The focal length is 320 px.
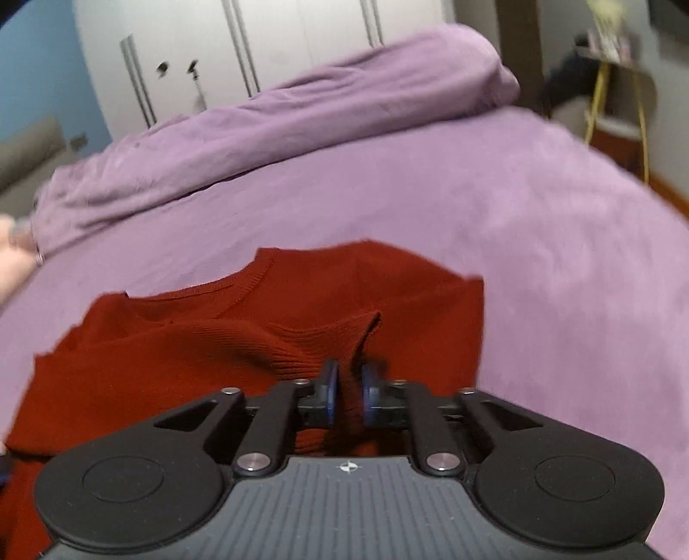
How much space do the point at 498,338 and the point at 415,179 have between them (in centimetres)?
25.7

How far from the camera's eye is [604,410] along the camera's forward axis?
0.130 meters

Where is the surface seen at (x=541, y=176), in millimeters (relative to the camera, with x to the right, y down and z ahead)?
(240, -143, 327)

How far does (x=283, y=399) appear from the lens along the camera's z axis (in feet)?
0.285

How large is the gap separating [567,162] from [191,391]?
0.508 metres

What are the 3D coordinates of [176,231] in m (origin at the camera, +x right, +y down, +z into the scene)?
(-0.269, -0.095, 0.450)

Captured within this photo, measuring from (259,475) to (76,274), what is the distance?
658 millimetres

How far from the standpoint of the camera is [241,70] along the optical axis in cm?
158.5

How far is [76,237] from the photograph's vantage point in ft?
2.044

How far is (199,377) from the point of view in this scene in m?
0.178

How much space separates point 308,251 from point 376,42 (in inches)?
74.51

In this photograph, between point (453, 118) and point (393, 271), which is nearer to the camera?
point (393, 271)

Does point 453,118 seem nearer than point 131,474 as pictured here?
No

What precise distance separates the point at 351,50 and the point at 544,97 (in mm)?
1316

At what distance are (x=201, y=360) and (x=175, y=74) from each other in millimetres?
2277

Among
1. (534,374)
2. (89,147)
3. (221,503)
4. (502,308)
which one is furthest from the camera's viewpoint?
(89,147)

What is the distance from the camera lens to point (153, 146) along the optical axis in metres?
0.699

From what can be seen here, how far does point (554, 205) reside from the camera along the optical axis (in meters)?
0.280

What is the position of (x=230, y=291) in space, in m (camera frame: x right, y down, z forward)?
(-0.106, 0.000, 0.277)

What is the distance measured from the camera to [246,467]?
5.4 centimetres

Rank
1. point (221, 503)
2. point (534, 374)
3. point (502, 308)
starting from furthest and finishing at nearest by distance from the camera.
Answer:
point (502, 308), point (534, 374), point (221, 503)

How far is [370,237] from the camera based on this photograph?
1.002ft

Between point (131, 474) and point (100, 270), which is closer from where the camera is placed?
point (131, 474)
